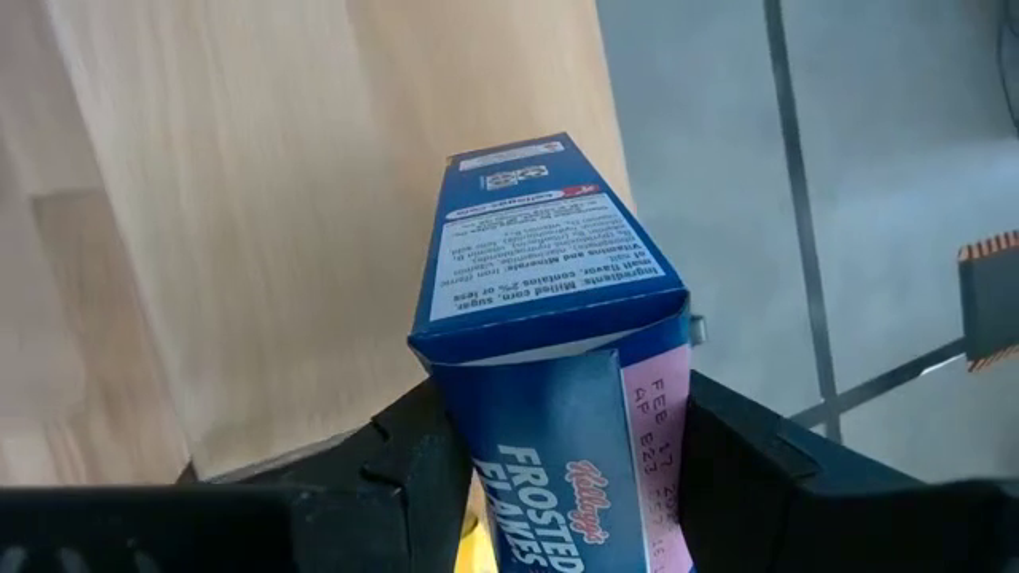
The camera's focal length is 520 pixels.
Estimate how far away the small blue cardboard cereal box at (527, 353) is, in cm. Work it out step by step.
Real size ≈ 4.1 cm
Endpoints: (417, 353), (688, 353)
Size in the image = 688 - 417 = 271 px
Depth = focal length * real size / size in the image = 520 * 4.1 / 271 = 7.9 cm
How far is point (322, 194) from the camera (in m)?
0.188
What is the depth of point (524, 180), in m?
0.132
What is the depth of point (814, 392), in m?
1.727
